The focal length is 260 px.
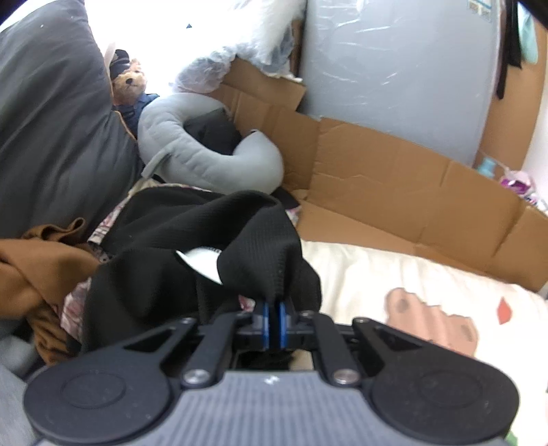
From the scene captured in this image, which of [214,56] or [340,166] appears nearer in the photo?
[214,56]

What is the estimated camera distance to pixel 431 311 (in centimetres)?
35.1

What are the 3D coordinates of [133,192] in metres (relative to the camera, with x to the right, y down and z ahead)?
(-0.233, -0.084, 0.373)

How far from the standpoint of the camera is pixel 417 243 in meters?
0.529

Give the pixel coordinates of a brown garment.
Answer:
(38,271)

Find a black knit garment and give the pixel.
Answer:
[192,247]

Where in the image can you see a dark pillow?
(58, 113)

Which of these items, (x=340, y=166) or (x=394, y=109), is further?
(x=340, y=166)

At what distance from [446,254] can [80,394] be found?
2.154ft

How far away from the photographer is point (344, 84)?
1.460 ft

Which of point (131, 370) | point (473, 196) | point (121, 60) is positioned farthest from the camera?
point (473, 196)

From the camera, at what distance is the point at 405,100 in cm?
40.6

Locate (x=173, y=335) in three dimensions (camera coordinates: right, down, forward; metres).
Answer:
(-0.034, 0.033, 0.079)

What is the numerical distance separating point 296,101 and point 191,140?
0.829ft

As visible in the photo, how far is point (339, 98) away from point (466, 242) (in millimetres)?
440

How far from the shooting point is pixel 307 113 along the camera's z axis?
517mm

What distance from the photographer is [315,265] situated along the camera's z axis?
0.411 m

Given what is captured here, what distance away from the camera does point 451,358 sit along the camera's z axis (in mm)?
56

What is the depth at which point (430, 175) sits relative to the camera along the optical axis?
1.446 feet

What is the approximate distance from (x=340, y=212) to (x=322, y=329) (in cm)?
53.8
